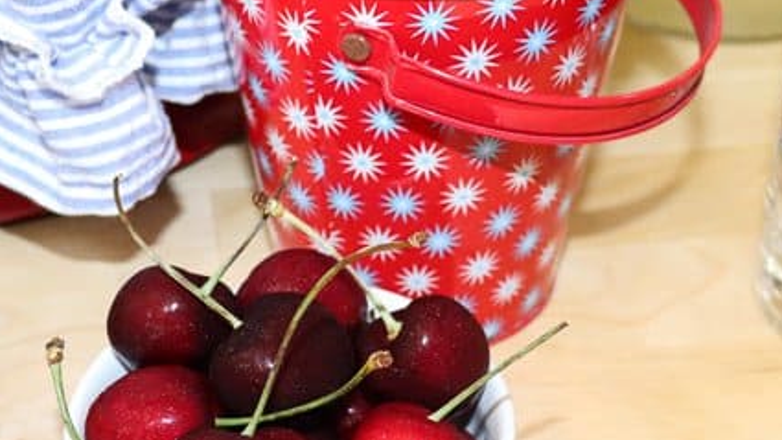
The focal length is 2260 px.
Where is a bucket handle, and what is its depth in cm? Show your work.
Position in the image: (551, 107)
Endpoints: (392, 104), (720, 34)
Apparent span = sqrt((720 - 392)^2 + (104 - 34)^2) = 335 px
Actual span: about 7.2 cm
Distance = focal length * actual span / apparent span = 2260 * 7.2 / 335 = 48.6 cm
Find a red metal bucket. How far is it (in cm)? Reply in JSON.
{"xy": [448, 78], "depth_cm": 47.7}
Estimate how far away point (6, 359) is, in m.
0.538
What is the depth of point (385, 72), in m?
0.484
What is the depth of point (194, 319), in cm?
46.7
